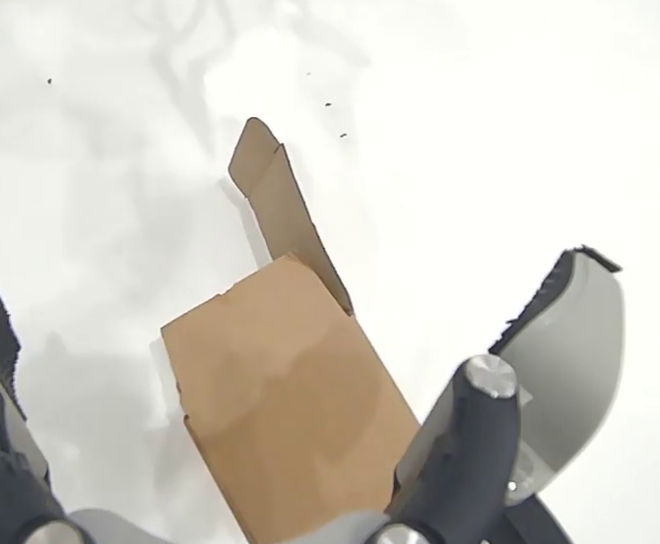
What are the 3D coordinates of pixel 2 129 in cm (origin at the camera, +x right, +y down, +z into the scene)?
(-19.2, -8.3, 24.0)

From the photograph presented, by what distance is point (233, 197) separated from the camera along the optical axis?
27.6 centimetres

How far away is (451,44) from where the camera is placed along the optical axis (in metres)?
0.342

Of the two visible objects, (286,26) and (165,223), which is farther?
(286,26)

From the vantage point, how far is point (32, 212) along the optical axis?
9.42 inches

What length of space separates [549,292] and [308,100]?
0.795ft

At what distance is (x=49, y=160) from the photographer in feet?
0.808

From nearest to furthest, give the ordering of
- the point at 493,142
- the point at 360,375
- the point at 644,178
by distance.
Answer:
the point at 360,375
the point at 493,142
the point at 644,178

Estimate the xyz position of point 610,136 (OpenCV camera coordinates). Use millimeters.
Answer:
(203, -100, 369)

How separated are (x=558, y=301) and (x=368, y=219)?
0.695 feet

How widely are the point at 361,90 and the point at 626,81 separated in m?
0.223

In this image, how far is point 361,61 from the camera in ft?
1.043

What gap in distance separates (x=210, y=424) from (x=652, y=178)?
0.367 m

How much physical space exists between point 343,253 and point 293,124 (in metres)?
0.088

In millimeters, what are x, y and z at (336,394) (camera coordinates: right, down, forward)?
(0, 47, 188)

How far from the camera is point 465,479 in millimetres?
75

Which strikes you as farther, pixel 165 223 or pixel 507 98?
pixel 507 98

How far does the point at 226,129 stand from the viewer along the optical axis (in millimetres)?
281

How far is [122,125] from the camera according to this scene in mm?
262

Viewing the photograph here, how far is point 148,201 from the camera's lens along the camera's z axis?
26.1 cm

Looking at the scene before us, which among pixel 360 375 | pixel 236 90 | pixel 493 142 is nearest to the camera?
pixel 360 375

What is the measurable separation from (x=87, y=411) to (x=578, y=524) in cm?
29.5
